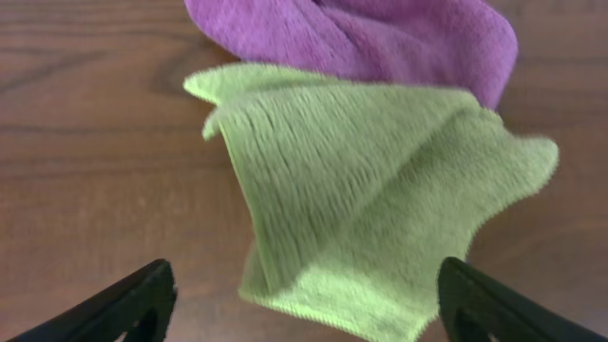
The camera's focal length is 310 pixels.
Need depth of point (16, 53) from the camera. Give it in centimetres.

~21.3 cm

Please tell me the depth of point (158, 178) as seen from the camera. Give it in centimetres.

~19.7 cm

I need to know which of point (251, 323) and point (525, 198) is farther from the camera.

Point (525, 198)

What's the 3D distance point (168, 256) to point (251, 323)? Give it in centimetres.

~6.3 cm

Measure the straight-line distance from point (16, 53) to point (158, 178). Give it in centimetres.

~13.8 cm

